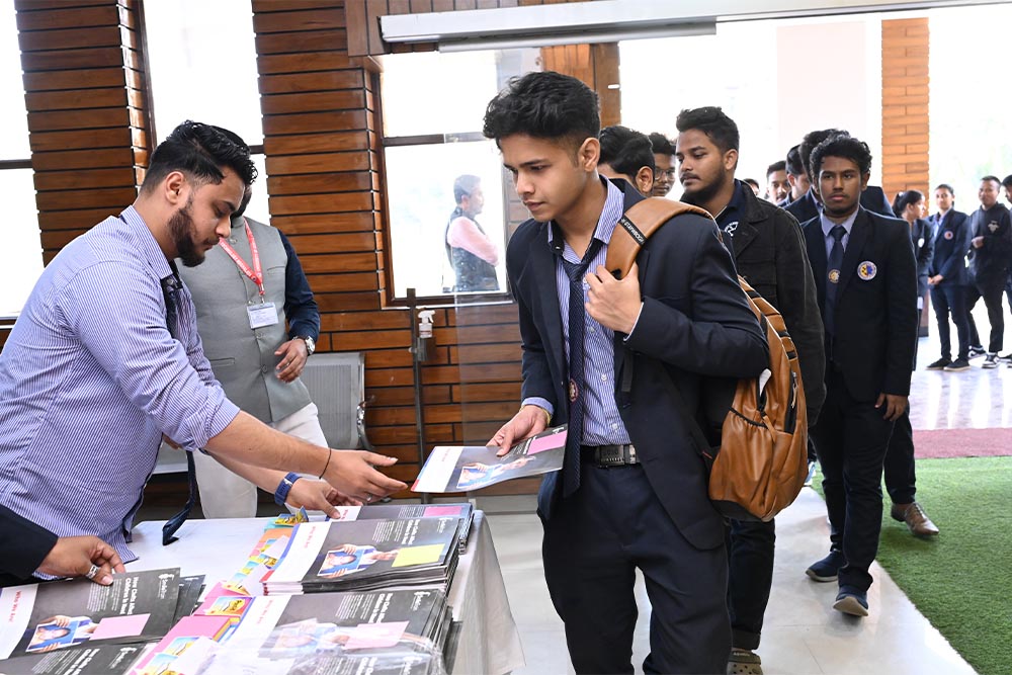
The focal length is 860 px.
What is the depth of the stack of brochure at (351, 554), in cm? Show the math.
Edge pixels: (280, 558), (457, 549)
True size ≈ 33.6 cm
Apparent size = sqrt((457 - 280)^2 + (558 - 549)^2) = 177 px
Depth = focal length * true size / apparent size = 860 * 33.6 / 177 = 163.3 cm
